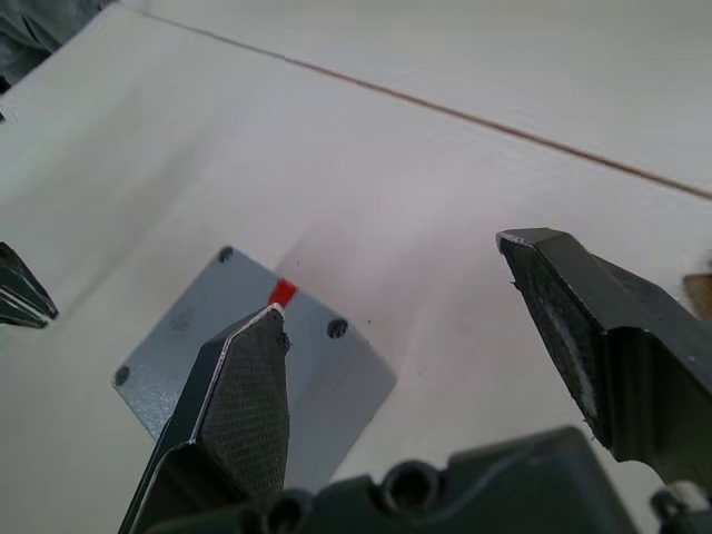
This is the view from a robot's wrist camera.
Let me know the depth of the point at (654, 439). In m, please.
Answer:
0.062 m.
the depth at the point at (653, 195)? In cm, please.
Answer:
20.1 cm.
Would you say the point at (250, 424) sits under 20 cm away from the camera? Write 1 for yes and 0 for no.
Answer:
1
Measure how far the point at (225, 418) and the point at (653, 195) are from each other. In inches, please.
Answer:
8.4 in.
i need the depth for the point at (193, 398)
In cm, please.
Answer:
7.0 cm.
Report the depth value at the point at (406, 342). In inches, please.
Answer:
7.1 in.
